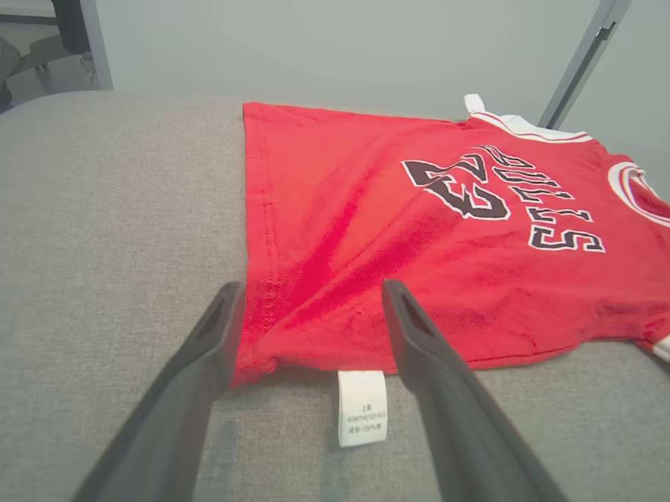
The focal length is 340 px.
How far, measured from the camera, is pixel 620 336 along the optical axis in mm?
210

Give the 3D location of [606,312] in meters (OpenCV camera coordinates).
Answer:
(0.158, 0.036, 0.206)

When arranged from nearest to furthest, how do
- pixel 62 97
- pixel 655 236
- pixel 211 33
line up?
pixel 655 236, pixel 62 97, pixel 211 33

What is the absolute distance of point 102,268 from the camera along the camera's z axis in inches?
7.41

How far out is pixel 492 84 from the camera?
75.7cm

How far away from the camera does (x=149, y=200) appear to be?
232mm

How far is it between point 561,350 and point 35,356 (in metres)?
0.265

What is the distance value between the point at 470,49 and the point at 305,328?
2.488 ft

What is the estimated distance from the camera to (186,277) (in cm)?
19.1

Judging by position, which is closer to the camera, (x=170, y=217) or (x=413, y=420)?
(x=413, y=420)

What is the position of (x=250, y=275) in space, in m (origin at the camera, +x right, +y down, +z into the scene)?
(-0.045, 0.013, 0.182)

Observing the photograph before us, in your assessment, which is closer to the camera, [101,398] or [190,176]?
[101,398]

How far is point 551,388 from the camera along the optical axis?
0.188m

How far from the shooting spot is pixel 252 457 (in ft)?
0.473

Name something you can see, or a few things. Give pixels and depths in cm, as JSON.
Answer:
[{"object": "white tag", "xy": [361, 408], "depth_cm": 15.3}]

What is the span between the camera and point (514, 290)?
0.692 ft

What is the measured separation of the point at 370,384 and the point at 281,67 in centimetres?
68.7

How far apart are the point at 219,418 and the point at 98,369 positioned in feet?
0.201
